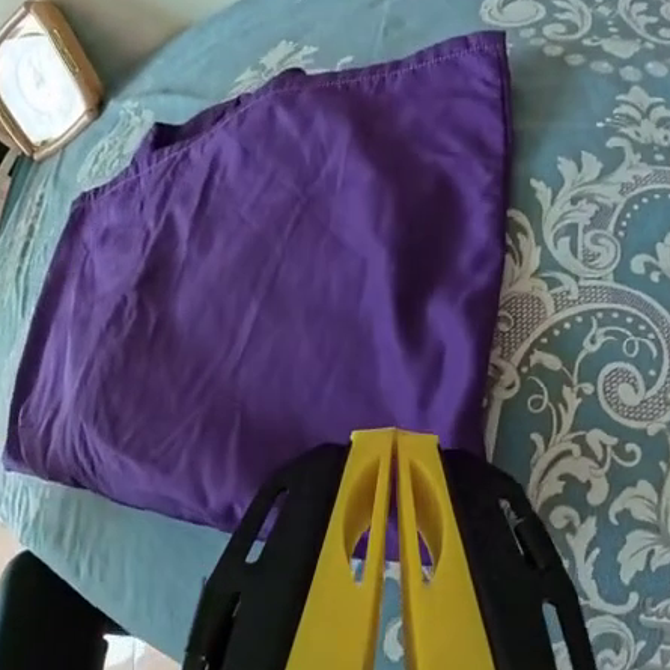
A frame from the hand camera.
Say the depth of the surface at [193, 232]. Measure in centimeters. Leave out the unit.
36.7

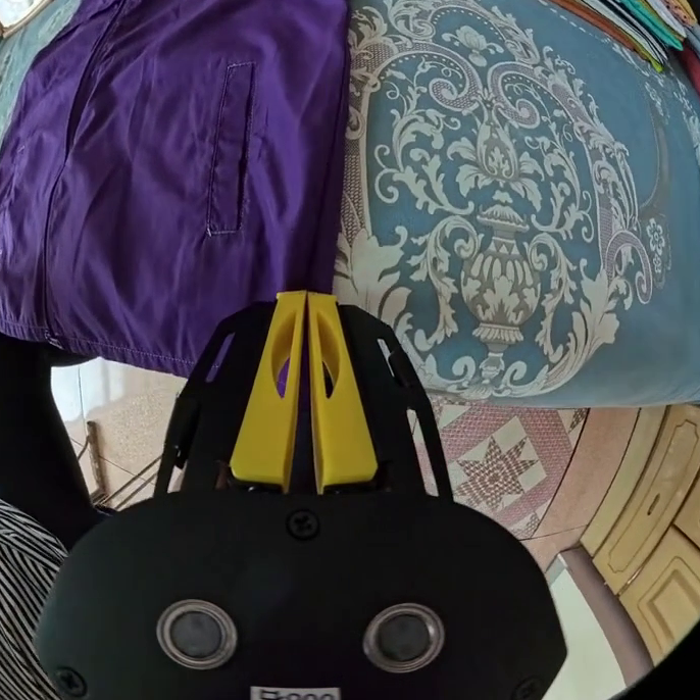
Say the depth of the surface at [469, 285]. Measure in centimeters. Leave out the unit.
18.6

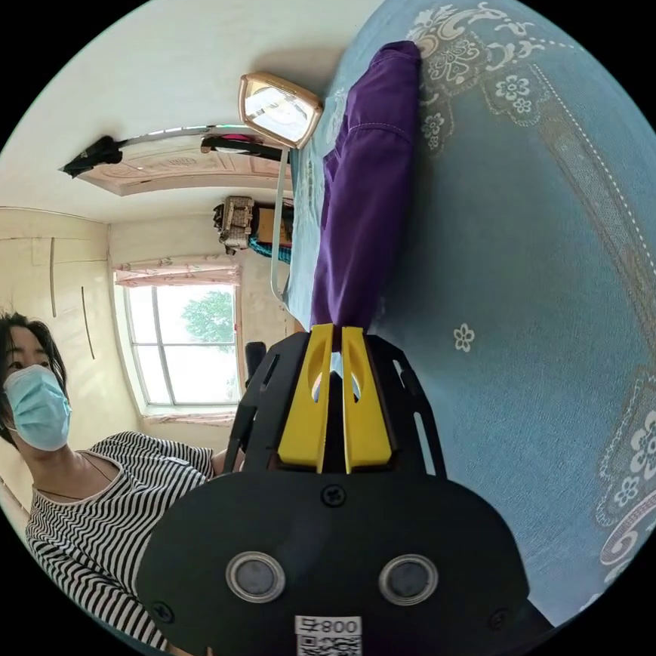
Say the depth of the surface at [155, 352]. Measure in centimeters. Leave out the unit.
271.3

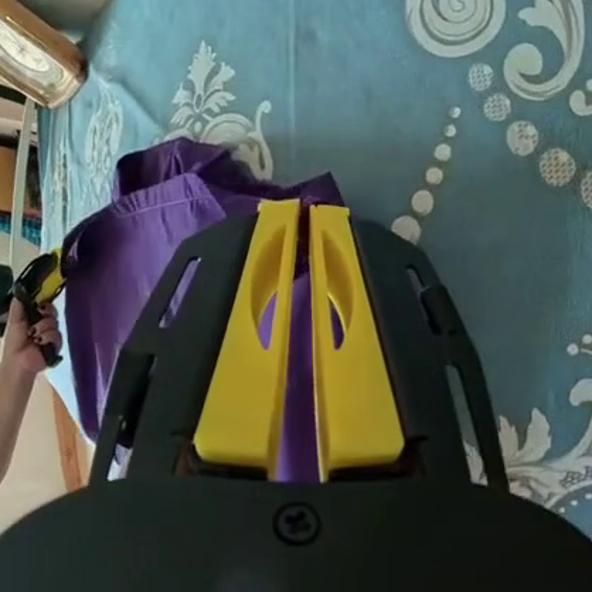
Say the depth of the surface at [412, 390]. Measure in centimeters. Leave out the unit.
7.2

